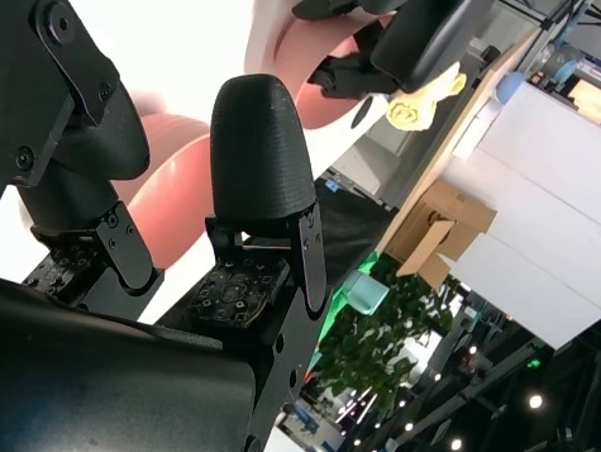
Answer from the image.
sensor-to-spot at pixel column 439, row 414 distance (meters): 4.82
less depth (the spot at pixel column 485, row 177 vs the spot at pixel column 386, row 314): spot at pixel column 485, row 177
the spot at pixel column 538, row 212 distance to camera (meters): 2.13
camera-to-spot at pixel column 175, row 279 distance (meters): 0.56
